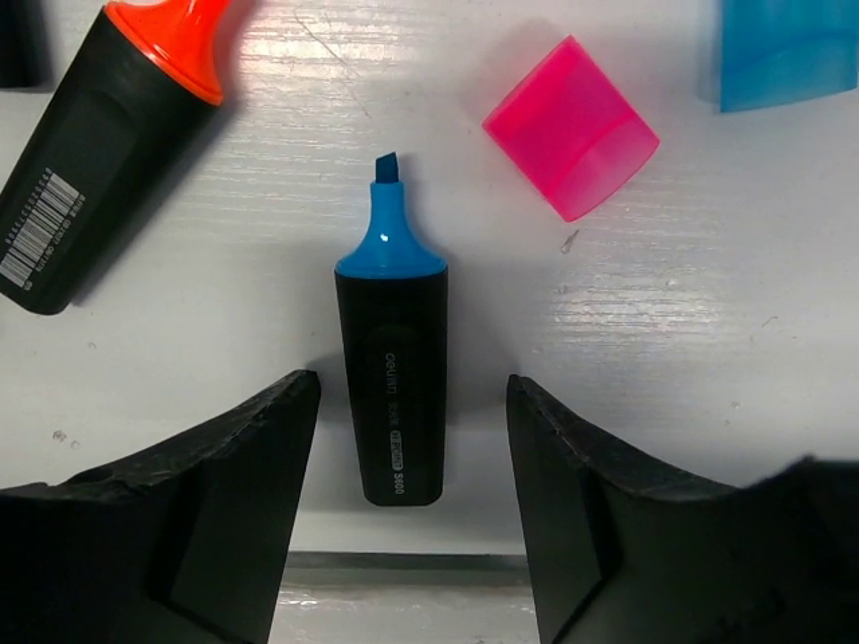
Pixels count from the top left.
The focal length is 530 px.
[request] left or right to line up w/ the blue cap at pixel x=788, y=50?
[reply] Right.
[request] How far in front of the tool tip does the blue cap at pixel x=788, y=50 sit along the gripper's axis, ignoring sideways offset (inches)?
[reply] Approximately 1.2 in.
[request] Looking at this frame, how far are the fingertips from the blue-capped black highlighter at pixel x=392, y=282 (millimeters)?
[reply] Approximately 38 mm.
